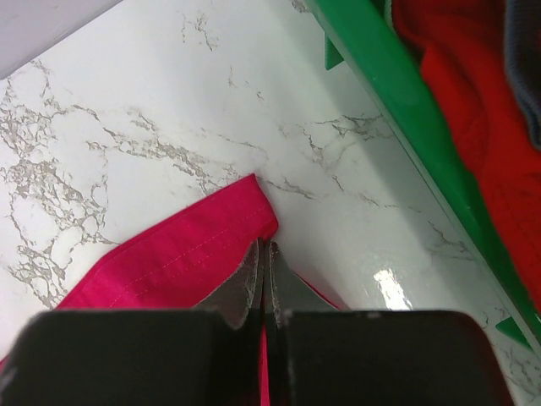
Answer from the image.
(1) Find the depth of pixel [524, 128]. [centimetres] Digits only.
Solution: 6
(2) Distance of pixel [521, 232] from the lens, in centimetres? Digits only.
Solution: 7
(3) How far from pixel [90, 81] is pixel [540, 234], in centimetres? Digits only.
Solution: 19
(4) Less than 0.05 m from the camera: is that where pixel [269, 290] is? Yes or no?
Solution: No
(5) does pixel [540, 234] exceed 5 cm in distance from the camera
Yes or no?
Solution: Yes
